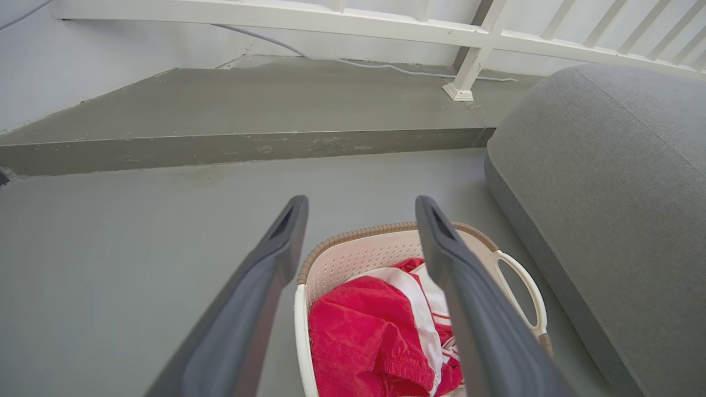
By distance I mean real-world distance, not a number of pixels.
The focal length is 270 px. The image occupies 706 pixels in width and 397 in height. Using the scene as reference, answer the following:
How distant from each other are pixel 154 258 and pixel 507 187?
2.099 ft

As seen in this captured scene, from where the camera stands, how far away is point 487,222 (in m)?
0.590

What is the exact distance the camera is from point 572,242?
1.325 ft

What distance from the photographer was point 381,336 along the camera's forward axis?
32.9 cm

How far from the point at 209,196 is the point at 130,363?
0.276 m

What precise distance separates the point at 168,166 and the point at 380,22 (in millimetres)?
518

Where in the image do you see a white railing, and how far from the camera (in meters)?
(386, 31), 0.563 meters

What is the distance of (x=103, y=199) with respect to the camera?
0.460m

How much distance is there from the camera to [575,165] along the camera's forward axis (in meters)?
0.396

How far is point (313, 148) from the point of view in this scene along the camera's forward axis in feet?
1.948

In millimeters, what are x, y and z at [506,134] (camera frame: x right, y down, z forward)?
(300, -109, 521)

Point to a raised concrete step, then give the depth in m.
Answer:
[237,145], 0.536 m

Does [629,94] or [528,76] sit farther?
[528,76]

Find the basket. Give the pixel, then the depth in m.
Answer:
(358, 253), 0.385 m

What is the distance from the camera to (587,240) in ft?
1.256

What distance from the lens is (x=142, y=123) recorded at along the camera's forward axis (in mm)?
489

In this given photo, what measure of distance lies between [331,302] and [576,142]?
429 mm

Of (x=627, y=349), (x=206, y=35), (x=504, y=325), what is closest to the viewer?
(x=504, y=325)

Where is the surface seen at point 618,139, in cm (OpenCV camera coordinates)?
(36.3, -6.9, 35.3)

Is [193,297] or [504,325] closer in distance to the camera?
[504,325]
